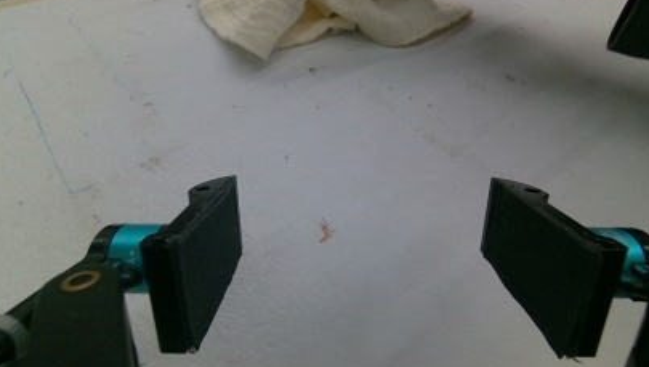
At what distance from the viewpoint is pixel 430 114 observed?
22.8cm

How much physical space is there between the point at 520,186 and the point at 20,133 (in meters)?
0.264

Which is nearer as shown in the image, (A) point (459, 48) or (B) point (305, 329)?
(B) point (305, 329)

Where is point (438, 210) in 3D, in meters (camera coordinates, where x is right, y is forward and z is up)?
(0.058, 0.177, -0.014)

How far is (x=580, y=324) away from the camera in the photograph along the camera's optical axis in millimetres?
67

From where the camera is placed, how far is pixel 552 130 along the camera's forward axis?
0.221 meters

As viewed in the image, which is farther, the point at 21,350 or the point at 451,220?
the point at 451,220

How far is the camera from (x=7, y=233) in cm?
16.3

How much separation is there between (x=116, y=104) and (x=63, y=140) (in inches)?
1.53

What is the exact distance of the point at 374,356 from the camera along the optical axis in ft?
0.433

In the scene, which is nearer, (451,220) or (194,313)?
(194,313)

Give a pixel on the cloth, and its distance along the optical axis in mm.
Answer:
[326, 15], 281 mm

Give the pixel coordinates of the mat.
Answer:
(326, 229)

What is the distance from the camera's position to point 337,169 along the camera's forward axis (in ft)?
0.637

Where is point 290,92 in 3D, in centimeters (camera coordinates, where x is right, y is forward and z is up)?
(-2.3, 24.0, 6.3)

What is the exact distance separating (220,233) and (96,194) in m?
0.130

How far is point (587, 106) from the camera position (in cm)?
23.9

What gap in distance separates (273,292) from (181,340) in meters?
0.079

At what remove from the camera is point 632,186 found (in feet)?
0.629
